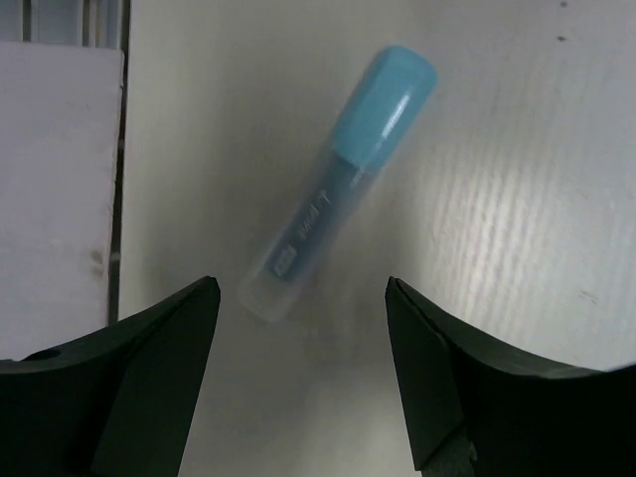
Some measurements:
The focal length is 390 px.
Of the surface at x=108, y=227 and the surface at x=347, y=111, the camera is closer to the surface at x=347, y=111.
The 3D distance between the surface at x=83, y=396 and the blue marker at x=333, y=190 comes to 108 mm.
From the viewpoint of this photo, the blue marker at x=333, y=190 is 152 mm away.
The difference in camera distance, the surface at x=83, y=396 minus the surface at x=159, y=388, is -31 mm.
